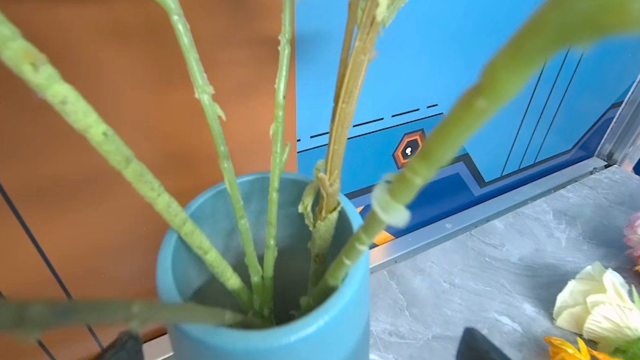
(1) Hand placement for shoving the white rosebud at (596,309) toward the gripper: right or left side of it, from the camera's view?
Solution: right
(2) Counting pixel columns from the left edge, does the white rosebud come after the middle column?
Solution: yes
